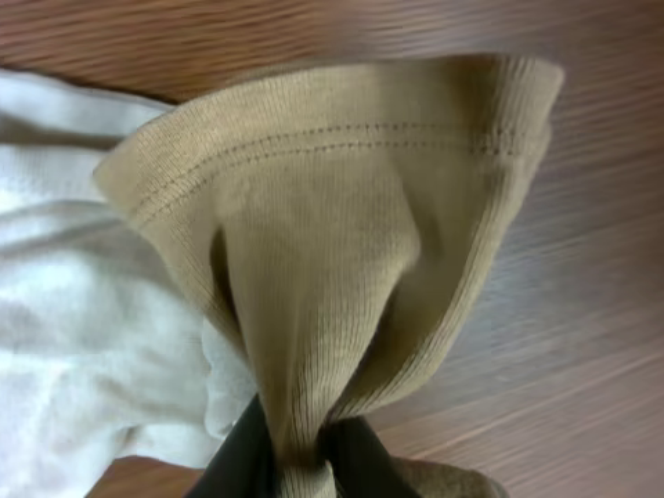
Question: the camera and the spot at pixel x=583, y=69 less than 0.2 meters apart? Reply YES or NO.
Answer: YES

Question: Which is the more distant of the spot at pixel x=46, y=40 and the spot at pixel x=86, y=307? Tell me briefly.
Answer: The spot at pixel x=86, y=307, it's more distant.

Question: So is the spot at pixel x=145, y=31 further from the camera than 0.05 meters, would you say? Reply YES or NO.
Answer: YES

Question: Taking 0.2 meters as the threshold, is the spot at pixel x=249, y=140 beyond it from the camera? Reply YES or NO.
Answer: NO

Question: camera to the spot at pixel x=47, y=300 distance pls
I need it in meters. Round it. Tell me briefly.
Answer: 0.12 meters.

